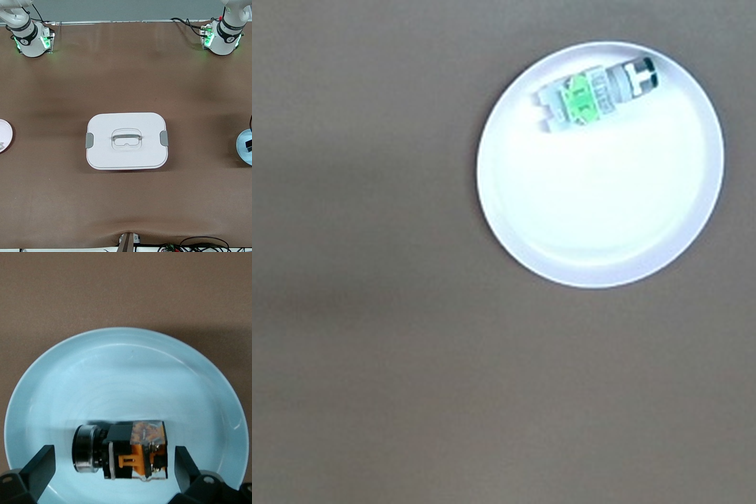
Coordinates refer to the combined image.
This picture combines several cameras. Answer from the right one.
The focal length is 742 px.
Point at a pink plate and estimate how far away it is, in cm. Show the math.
Position in the image: (600, 210)
Endpoints: (476, 165), (724, 165)
Apparent size = 724 − 476 = 248 px
Actual size ≈ 18.6 cm
Distance from the camera = focal length × actual size ÷ apparent size = 742 × 18.6 ÷ 248 = 55.7 cm
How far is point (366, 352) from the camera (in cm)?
61.2
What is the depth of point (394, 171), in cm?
57.0
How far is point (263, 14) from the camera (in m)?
0.538
